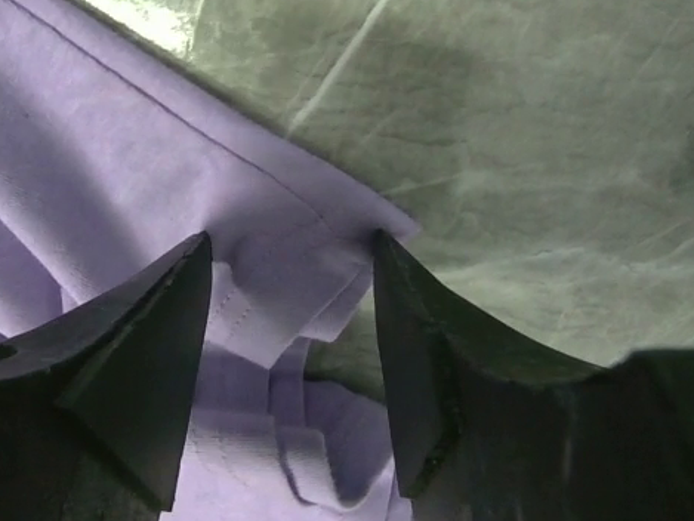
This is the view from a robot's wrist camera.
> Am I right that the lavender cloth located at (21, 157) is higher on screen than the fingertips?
yes
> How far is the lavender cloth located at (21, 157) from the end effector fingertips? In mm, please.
69
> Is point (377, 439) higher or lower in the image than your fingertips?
lower
